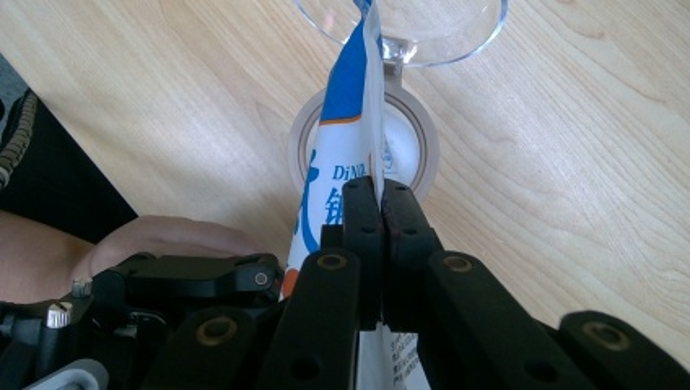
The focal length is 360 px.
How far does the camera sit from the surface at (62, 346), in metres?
It's 0.098 metres away.
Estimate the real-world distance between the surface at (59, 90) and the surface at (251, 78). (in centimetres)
About 16.8 centimetres.
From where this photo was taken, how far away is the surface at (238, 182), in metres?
Maybe 0.286 metres.
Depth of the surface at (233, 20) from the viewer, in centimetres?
I'd estimate 27.8 centimetres.
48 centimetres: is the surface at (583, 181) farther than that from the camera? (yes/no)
No.
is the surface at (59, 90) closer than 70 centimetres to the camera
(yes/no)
Yes.
